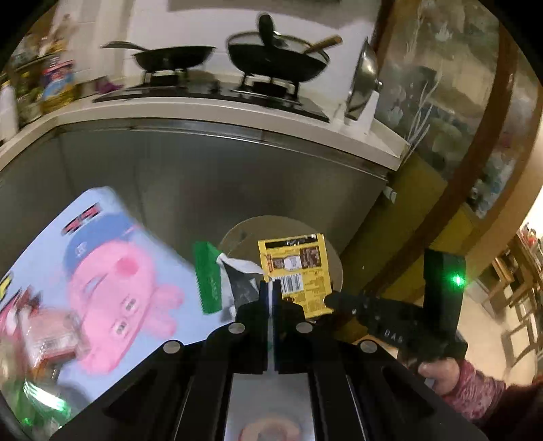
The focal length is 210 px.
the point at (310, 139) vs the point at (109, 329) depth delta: 11.2 in
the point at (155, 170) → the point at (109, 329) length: 19.1 in
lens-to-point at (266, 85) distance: 22.0 in
